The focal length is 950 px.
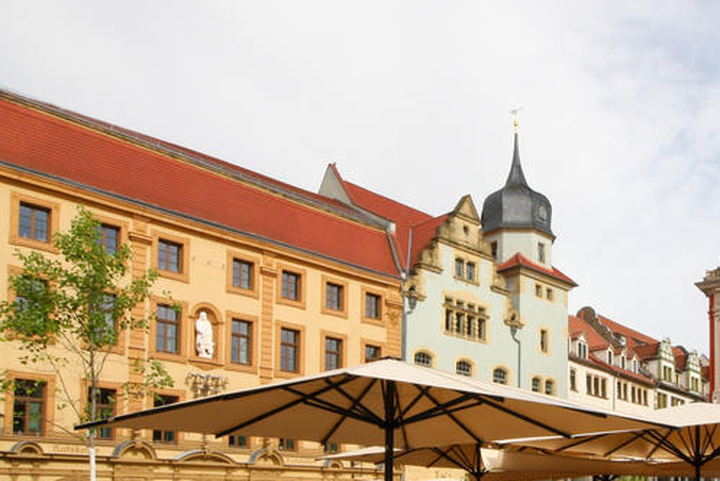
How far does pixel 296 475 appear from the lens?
3661 cm

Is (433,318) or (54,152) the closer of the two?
(54,152)

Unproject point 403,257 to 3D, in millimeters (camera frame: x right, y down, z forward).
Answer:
(2114, 819, 45874)

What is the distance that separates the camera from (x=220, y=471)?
34240 millimetres

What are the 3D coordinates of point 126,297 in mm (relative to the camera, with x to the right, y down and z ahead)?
(-5456, 1411, 23768)

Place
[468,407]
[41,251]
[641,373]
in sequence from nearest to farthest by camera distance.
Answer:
[468,407], [41,251], [641,373]

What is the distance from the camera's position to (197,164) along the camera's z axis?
38519mm

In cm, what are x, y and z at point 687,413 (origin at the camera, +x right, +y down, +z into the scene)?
(539, 285, 1503)

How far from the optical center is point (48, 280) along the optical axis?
2397 centimetres

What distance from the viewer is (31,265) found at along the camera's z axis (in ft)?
83.3

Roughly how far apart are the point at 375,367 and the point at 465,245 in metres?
37.3

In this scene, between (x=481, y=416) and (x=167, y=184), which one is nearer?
(x=481, y=416)

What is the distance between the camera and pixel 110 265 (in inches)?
923

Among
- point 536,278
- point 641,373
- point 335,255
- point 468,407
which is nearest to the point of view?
point 468,407

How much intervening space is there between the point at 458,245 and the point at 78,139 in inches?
720

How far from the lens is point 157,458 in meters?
32.8

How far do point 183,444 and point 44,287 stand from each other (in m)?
12.1

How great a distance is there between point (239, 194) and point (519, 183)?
80.9 ft

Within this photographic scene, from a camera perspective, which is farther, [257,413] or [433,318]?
[433,318]

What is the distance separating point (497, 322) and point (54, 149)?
22.8 meters

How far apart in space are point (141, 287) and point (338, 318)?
16560mm

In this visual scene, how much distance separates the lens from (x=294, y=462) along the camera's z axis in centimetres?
3641

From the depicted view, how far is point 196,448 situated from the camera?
33705 mm
